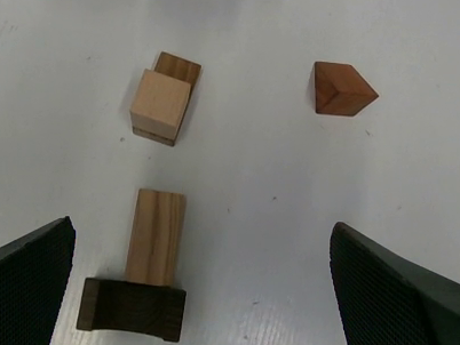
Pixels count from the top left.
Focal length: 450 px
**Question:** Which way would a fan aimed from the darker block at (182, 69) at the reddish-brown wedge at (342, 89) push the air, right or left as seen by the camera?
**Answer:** right

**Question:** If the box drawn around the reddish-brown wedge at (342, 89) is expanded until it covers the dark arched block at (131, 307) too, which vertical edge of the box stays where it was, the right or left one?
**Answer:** right

